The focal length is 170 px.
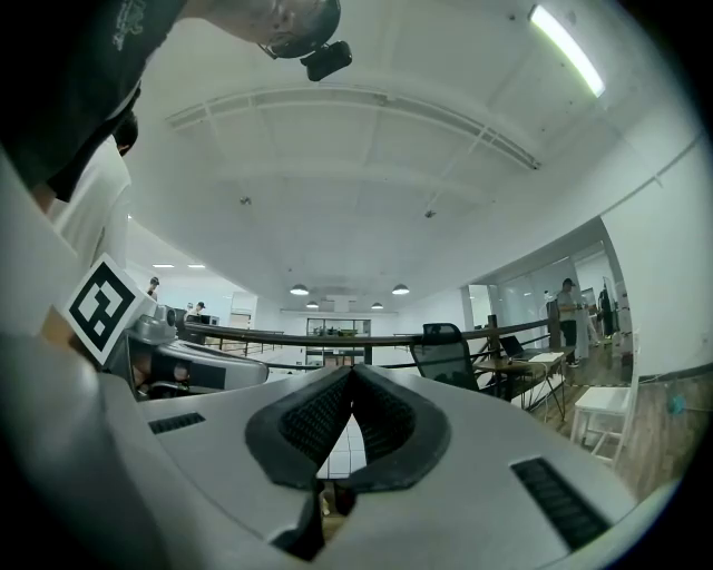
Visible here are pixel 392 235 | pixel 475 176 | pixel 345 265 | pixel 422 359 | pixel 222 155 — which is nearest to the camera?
pixel 422 359

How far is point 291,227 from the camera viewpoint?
3742mm

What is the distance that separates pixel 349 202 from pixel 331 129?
1435 mm

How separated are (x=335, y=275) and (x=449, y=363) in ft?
17.238

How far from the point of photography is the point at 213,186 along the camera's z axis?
2.228m

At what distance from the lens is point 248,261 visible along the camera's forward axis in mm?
4004

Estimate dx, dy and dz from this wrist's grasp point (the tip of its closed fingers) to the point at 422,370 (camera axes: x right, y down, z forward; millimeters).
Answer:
(479, 582, 932)

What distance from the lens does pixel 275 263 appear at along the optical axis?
509.0 centimetres

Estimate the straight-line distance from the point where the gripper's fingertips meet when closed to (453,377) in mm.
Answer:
1303

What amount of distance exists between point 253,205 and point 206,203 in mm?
934

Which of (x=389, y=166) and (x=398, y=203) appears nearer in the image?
(x=389, y=166)

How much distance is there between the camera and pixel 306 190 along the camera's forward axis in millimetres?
2845

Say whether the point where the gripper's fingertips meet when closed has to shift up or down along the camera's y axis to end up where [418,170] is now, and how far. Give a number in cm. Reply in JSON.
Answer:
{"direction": "up", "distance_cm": 189.2}

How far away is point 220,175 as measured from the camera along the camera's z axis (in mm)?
2192

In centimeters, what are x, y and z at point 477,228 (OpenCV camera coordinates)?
(272.6, -113.1, 317.0)

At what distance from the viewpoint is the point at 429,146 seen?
1.994 meters

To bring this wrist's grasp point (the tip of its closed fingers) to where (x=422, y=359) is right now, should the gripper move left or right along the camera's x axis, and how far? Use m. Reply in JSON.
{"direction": "right", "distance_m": 0.496}

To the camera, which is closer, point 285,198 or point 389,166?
point 389,166

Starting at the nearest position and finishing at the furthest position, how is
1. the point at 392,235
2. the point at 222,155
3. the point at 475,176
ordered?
the point at 222,155 → the point at 475,176 → the point at 392,235

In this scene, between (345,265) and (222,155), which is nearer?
(222,155)

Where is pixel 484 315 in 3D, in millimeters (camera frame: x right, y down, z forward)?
(3706, 1045, 4068)

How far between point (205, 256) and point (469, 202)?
556.4cm

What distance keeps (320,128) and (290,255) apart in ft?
11.788

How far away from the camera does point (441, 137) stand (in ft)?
5.956

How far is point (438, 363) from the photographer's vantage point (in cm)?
106.9

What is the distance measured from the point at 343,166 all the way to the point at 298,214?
58.47 inches

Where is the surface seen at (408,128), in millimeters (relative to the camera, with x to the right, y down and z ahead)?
(730, -2075, 1780)
